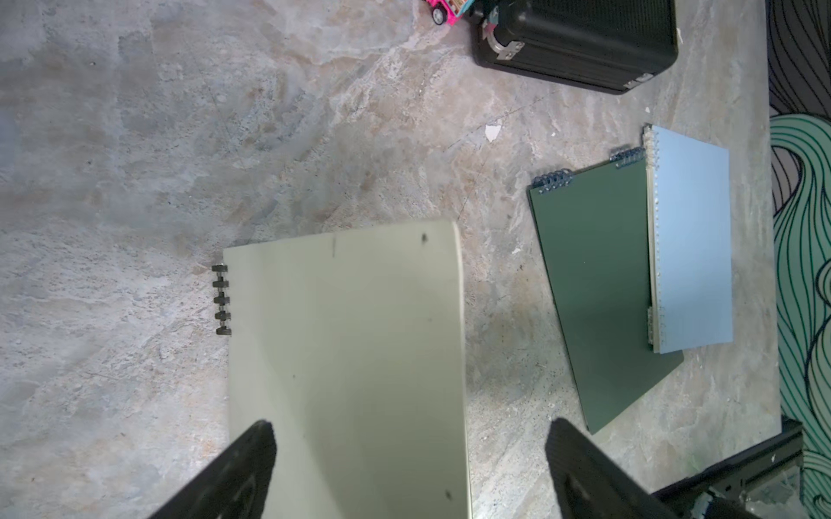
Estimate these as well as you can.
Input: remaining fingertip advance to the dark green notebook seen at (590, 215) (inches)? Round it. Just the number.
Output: 10
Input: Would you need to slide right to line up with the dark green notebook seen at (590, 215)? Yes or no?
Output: yes
